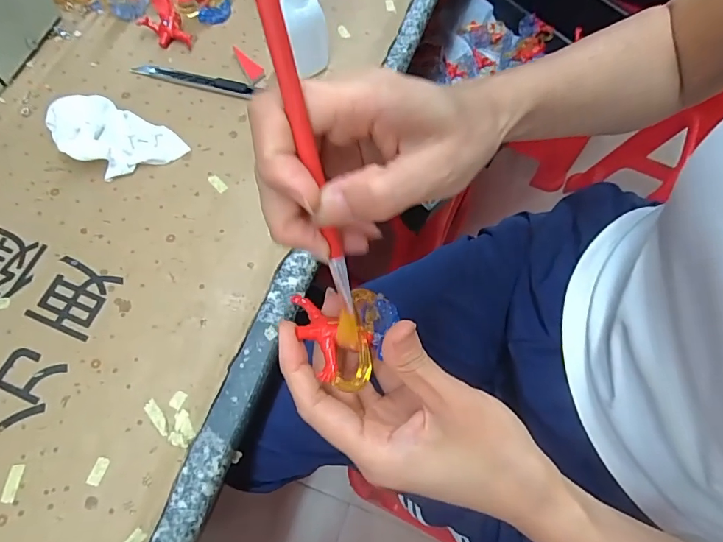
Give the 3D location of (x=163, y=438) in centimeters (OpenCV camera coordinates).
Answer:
(-12.6, 10.6, 27.7)

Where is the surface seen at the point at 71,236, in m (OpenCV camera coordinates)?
(-0.213, -0.025, 0.321)

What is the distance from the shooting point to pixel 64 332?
29.5 centimetres

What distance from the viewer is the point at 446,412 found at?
203 millimetres

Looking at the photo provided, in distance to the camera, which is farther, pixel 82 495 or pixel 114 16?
pixel 114 16

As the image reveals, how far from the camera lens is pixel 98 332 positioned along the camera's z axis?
0.975 ft

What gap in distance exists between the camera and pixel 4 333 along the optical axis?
292mm

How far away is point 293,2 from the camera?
12.99 inches

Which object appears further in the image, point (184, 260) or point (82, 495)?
point (184, 260)

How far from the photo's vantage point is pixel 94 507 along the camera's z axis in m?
0.26

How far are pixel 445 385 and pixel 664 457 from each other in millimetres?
188

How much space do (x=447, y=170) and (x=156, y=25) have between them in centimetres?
34.8

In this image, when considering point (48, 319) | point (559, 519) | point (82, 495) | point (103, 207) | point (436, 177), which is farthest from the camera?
point (103, 207)

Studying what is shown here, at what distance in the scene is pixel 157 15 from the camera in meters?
0.40

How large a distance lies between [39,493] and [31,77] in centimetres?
33.2

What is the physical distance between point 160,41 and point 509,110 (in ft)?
1.06

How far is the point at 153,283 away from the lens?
31.2 cm

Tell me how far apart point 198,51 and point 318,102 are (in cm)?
29.4

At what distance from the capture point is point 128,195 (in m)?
0.34

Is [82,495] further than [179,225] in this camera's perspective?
No

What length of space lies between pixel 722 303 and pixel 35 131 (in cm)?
47.3

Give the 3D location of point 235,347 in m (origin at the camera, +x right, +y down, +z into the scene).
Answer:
(-0.087, 0.053, 0.303)

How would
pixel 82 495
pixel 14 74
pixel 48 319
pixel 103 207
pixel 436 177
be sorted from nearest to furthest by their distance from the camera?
pixel 436 177
pixel 82 495
pixel 48 319
pixel 103 207
pixel 14 74
